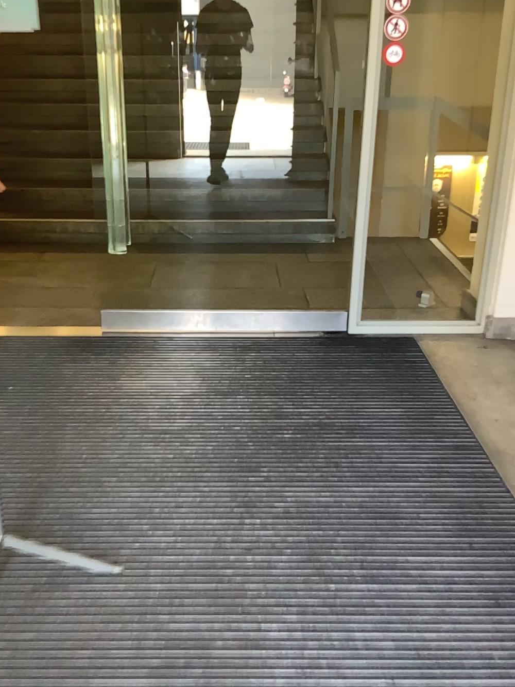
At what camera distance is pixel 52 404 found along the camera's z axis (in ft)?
10.8

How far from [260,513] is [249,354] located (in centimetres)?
135

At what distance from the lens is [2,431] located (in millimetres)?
3050

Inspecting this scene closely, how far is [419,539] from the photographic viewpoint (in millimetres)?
2470

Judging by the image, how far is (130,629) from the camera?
207cm

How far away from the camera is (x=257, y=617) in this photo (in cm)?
213

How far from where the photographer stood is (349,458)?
2.93 m

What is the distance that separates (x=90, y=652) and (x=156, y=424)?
4.10ft

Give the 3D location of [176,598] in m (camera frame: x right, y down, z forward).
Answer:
(-0.22, 0.68, 2.19)

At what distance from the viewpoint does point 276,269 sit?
4886 mm

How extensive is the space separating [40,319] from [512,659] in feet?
9.59

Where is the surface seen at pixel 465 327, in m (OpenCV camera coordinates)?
(1.03, -0.08, 4.15)

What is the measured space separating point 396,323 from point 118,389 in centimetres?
151

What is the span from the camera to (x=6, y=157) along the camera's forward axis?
4.64m

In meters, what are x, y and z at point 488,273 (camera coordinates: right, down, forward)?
(1.10, -0.33, 3.99)

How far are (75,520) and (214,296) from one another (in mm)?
2148

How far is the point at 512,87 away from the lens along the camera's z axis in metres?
3.76
